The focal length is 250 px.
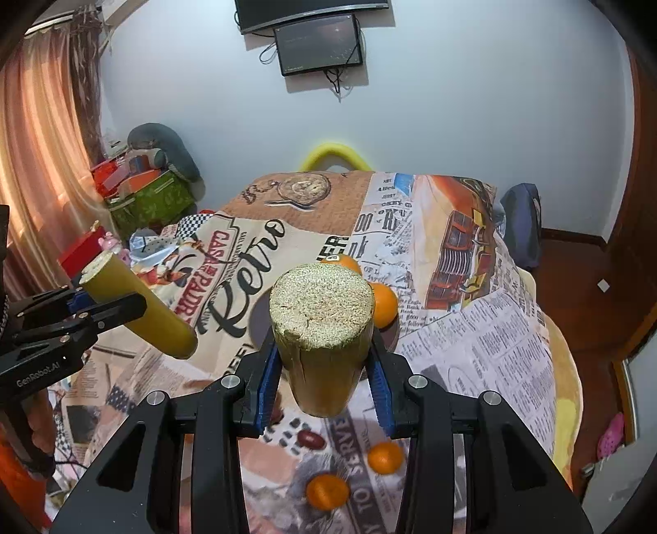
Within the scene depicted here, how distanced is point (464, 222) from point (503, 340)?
25.7 centimetres

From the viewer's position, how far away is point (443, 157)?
1112 millimetres

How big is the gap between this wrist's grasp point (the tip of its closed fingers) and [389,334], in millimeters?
192

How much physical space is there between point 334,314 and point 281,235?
42.9 centimetres

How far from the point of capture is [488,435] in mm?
46

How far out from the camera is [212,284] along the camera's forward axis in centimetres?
43.1

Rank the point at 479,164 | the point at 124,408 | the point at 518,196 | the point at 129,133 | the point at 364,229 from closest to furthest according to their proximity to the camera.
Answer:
1. the point at 124,408
2. the point at 364,229
3. the point at 518,196
4. the point at 479,164
5. the point at 129,133

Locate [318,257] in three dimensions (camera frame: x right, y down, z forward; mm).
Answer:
(-6, -26, 452)

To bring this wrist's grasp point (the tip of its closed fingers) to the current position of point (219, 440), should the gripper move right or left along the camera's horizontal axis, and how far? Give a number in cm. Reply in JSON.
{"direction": "left", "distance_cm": 2.6}

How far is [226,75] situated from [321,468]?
159.5 cm

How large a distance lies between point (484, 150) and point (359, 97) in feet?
2.293

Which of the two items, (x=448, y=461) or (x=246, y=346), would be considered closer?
(x=448, y=461)

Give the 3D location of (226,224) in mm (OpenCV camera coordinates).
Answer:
(-214, -107, 539)

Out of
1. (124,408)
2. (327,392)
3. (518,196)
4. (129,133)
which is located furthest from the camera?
(129,133)

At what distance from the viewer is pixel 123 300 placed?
0.408 feet

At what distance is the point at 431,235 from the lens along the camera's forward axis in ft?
1.357

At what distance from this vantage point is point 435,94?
904mm

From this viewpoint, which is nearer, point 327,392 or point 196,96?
point 327,392

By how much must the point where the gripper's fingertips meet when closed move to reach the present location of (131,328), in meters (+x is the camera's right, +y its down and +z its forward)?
(-0.141, 0.005, 0.017)

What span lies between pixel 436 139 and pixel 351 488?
135.9cm

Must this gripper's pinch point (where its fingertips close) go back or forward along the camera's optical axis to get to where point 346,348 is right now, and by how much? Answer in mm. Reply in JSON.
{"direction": "back", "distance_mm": 54}

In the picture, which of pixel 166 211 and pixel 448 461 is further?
pixel 166 211

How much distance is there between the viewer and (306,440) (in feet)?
0.678

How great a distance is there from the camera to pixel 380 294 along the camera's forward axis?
0.304 meters

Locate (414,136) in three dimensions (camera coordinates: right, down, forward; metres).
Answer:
(0.468, -0.678, 1.083)

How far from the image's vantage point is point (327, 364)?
0.079 m

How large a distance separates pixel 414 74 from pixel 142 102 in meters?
1.702
